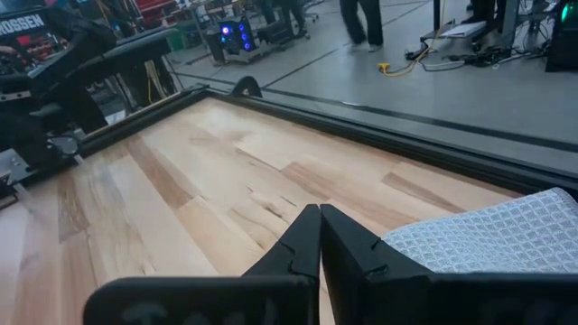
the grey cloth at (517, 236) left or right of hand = right
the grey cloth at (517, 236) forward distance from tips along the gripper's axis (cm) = 7.3
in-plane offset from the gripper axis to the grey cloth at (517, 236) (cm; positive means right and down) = (14.5, 6.0)
